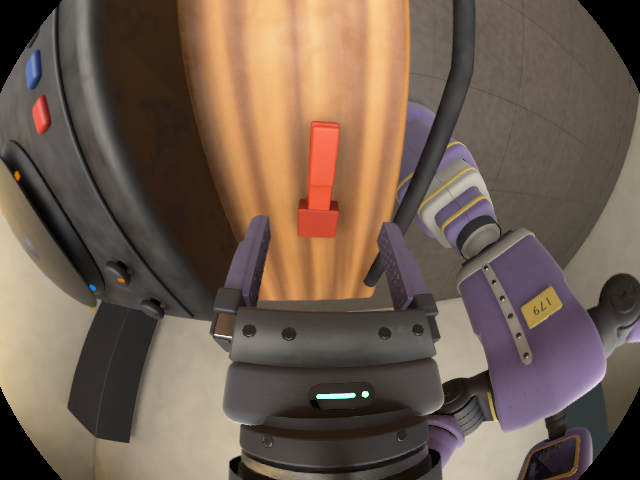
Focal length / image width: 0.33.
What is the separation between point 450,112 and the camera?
169 millimetres

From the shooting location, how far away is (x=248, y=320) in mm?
64

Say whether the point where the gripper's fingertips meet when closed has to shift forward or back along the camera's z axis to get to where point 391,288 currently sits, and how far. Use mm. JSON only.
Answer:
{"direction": "back", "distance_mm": 24}

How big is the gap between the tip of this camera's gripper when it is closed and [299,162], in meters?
0.134

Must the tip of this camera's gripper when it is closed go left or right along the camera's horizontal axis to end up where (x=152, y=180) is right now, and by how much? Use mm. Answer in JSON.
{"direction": "left", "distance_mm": 134}

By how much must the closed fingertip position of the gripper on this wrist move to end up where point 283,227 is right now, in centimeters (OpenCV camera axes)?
(-5.6, -1.1, 17.0)

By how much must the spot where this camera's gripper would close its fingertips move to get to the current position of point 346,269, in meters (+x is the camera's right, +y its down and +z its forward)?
(0.043, 0.059, 0.237)

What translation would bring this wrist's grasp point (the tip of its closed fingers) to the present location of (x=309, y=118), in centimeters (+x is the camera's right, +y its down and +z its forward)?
(-1.5, -12.0, 6.6)

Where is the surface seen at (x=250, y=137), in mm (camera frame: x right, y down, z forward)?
(-77, -114, 208)

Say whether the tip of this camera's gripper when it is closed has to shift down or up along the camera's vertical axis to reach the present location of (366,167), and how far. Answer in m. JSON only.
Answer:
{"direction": "up", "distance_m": 0.079}

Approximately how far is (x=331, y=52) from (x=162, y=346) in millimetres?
2720

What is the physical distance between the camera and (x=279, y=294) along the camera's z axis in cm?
42.3

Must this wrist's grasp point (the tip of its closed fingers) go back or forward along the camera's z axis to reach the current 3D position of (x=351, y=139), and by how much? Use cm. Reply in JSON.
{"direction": "forward", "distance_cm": 8.3}

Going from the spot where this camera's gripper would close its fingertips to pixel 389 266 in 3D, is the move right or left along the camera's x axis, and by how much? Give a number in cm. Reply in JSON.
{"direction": "right", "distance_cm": 3.5}

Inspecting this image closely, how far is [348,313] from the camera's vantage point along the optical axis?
6.9cm

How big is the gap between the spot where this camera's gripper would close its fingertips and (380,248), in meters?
0.036

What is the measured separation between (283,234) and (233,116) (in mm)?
178

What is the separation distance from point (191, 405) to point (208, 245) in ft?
7.061

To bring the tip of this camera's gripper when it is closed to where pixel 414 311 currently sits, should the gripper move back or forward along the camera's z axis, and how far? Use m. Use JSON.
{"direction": "back", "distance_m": 0.060}

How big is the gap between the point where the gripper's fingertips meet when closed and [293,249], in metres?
0.207
